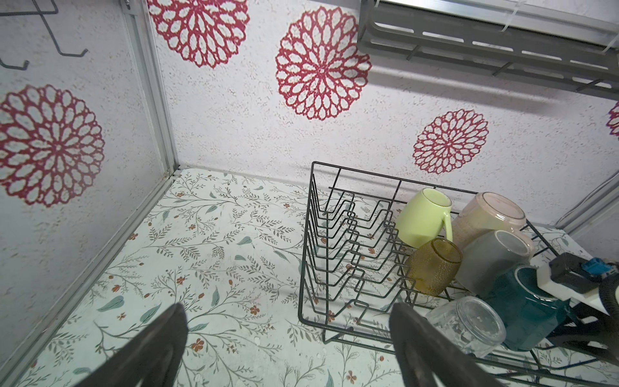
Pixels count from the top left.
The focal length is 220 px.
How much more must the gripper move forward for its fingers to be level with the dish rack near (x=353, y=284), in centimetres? 23.5 centimetres
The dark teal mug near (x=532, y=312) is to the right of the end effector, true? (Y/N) Y
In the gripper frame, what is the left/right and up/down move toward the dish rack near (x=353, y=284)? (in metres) Right by 0.124 metres, down by 0.248 metres
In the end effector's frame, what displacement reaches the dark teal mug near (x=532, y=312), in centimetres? Right by 33.2 centimetres, down by 18.2 centimetres, forward by 13.0 centimetres
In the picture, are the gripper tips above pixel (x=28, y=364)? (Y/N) Y
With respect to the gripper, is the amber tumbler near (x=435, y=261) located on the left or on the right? Right
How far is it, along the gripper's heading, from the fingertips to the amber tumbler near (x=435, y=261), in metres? 0.213 metres
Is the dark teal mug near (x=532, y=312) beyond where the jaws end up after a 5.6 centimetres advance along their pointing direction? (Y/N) Y
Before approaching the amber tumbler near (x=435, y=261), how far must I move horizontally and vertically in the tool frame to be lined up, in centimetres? Right by 24.8 centimetres, down by 17.4 centimetres
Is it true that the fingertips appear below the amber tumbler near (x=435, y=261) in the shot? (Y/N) Y
